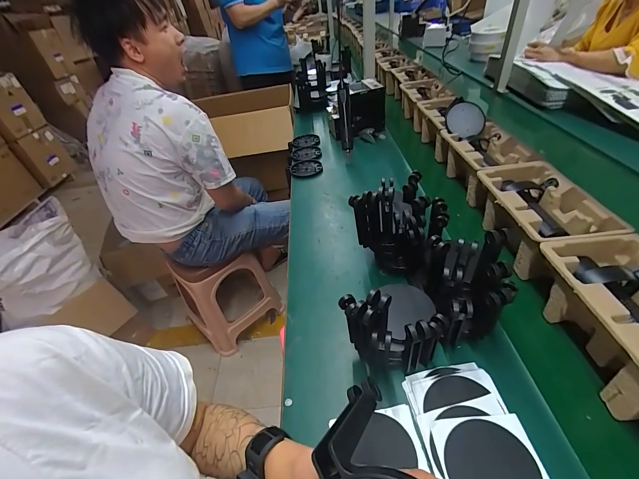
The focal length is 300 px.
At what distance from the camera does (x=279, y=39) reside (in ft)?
5.527

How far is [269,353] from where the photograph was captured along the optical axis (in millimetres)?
1283

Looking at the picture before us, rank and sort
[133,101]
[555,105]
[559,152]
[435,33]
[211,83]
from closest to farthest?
[133,101] < [555,105] < [559,152] < [211,83] < [435,33]

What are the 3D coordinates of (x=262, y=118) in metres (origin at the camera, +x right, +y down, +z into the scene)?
(-0.239, -0.513, 1.259)

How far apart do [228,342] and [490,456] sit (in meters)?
1.120

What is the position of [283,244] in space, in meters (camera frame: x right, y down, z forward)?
(-0.211, 0.032, 1.734)

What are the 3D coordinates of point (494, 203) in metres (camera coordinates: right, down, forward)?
(0.335, -0.068, 0.568)

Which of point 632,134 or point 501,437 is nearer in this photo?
point 501,437

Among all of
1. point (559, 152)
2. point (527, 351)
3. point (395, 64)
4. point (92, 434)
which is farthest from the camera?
point (395, 64)

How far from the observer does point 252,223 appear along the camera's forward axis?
1043 mm

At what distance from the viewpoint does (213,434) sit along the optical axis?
0.352m

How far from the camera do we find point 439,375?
0.413m

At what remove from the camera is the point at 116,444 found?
0.711 feet

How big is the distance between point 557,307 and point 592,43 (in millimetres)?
1564

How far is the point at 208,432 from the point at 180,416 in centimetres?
5.2

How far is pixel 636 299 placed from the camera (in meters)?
0.410

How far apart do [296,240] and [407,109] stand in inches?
30.66

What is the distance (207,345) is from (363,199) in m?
1.150

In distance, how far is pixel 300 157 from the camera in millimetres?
973

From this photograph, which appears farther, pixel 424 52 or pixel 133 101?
pixel 424 52

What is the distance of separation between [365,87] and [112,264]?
1.389 metres

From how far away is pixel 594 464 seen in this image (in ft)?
1.257

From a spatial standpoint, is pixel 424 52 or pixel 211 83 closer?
pixel 211 83
